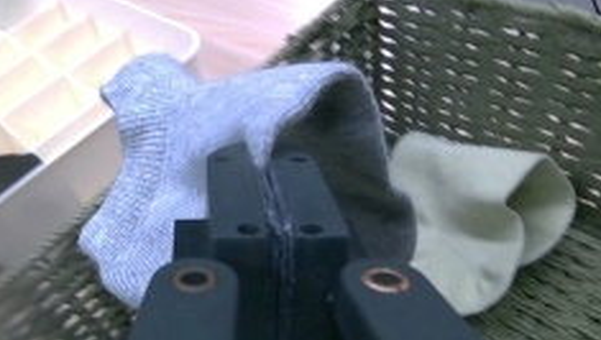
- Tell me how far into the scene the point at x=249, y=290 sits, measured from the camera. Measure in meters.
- About 0.079 meters from the camera.
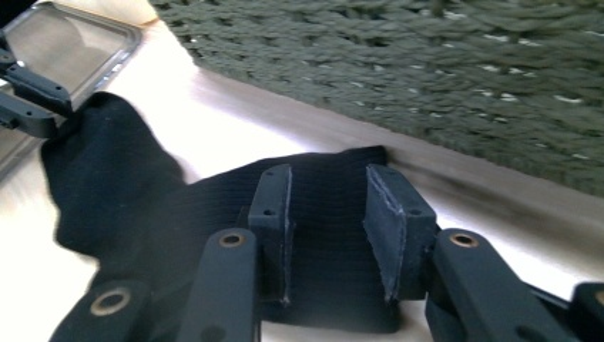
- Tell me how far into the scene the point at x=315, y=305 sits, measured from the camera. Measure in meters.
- About 0.096 meters from the camera.
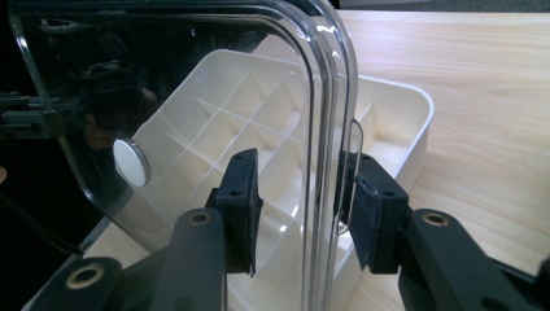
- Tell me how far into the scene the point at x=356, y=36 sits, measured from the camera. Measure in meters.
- About 0.388 meters from the camera.
